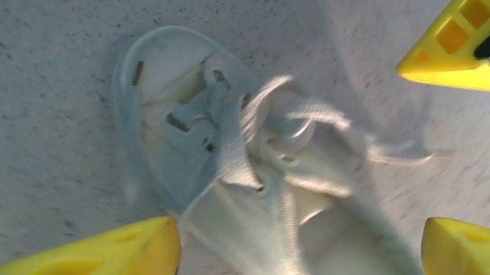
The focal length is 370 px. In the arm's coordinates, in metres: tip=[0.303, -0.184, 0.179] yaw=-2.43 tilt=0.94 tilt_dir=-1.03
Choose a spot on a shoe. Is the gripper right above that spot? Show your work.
Shoe: at (219, 139)
Where the gripper would land: (254, 257)
Offset right in the picture ≈ -0.022 m
Offset up in the picture ≈ 0.054 m
Picture right, in the arm's axes = (cos(yaw), sin(yaw)) = (cos(-2.43), sin(-2.43)) = (-0.757, -0.653)
Picture up, in the arm's axes = (-sin(yaw), cos(yaw)) = (0.653, -0.757)
Move = offset right * picture right + offset up * picture up = -0.022 * (-0.757, -0.653) + 0.054 * (0.653, -0.757) = (0.052, -0.027) m
Target = tip + move = (0.303, -0.184) + (0.052, -0.027) = (0.355, -0.211) m
Length of the move = sqrt(0.052^2 + (-0.027)^2) = 0.059 m
Lined up (within 0.02 m)? 0.059 >= 0.02, so no
